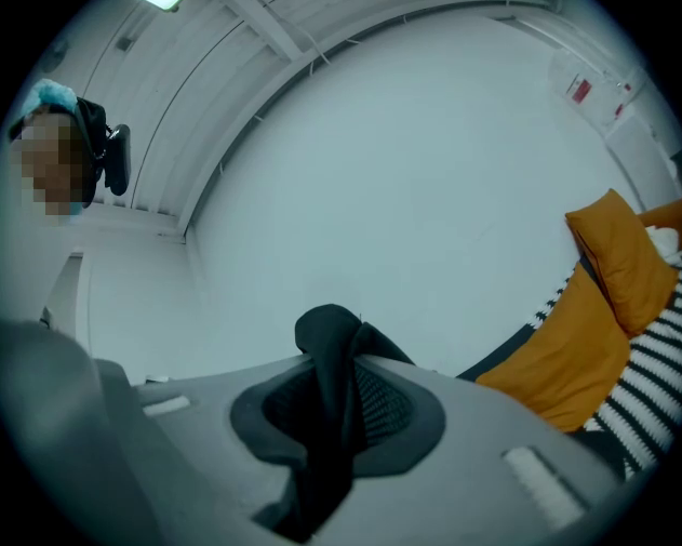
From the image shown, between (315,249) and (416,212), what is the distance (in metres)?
0.468

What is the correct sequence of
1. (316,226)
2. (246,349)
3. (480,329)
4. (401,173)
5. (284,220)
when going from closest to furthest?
(480,329) < (401,173) < (316,226) < (284,220) < (246,349)

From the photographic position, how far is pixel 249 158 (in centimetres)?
103.8

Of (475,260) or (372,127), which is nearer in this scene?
(475,260)

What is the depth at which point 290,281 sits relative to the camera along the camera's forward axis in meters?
0.817

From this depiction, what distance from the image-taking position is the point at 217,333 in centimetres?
110.5

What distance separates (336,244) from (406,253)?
11.79 inches

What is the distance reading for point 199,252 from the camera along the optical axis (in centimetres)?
129.2

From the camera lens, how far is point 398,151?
59.6cm

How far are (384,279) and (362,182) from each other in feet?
1.426

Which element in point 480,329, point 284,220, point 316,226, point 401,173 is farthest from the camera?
point 284,220

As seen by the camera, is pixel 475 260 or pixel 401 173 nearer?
pixel 475 260

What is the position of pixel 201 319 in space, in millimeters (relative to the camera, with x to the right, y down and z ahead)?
(-1166, 389, 1107)

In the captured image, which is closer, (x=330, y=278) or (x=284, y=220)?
(x=330, y=278)

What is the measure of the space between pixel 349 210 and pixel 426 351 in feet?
2.158

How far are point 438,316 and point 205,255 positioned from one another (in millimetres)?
1728

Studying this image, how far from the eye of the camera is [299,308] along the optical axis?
2.583ft

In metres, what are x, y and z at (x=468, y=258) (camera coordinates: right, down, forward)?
(0.453, -0.050, 0.493)

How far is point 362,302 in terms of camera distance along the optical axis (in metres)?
0.659

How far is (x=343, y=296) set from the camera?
69.5 centimetres

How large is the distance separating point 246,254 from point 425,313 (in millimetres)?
1040

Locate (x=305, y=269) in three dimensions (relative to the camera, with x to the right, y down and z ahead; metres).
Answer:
(-0.172, -0.016, 0.781)

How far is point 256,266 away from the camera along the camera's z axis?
0.926 meters
